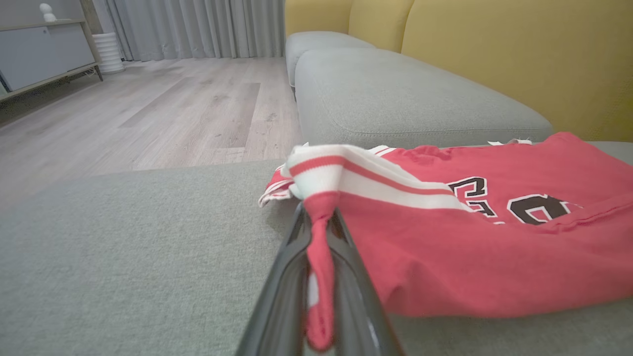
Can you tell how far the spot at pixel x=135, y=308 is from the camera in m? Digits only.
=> 0.144
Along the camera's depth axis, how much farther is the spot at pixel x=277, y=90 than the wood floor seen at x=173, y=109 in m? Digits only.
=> 0.343
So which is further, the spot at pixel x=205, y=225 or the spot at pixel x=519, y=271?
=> spot at pixel x=205, y=225
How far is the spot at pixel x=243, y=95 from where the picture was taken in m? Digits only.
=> 1.741
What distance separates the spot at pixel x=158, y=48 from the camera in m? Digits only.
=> 2.889
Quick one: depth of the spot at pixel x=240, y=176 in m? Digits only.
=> 0.276
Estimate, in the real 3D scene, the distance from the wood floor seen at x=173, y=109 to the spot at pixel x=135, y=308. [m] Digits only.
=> 1.684
